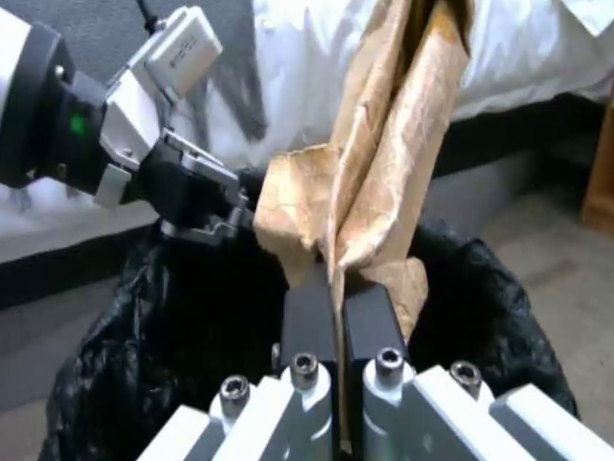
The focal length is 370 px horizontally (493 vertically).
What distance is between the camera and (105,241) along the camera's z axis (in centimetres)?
56.4

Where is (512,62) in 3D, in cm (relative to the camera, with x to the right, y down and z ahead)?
(45.6, -28.0, 81.1)

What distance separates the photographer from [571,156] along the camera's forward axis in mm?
1365

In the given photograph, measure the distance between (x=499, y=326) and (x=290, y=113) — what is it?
0.456m

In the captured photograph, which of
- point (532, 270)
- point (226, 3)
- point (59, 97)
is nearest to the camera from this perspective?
point (59, 97)

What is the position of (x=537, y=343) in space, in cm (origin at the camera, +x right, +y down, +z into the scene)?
(12.5, 4.6, 19.7)

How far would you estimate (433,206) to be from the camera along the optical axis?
0.899 meters

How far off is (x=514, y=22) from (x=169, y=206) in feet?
2.799

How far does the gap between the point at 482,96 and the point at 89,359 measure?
84.4 centimetres

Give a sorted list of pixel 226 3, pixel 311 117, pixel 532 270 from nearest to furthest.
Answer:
pixel 226 3, pixel 311 117, pixel 532 270

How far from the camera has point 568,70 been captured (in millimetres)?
900

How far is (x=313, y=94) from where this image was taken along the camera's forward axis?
2.028ft

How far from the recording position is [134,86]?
0.680ft

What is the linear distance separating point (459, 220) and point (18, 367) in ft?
3.276

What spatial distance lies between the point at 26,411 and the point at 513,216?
1302 millimetres

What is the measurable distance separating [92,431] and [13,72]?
0.438ft

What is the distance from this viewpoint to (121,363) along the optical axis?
7.15 inches

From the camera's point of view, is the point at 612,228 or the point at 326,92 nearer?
the point at 326,92

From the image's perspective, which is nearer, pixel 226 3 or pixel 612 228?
pixel 226 3

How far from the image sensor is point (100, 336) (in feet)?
0.592

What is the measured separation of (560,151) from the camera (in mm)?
1378

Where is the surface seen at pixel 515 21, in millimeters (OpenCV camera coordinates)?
(453, -343, 795)

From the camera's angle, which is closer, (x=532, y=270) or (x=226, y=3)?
(x=226, y=3)
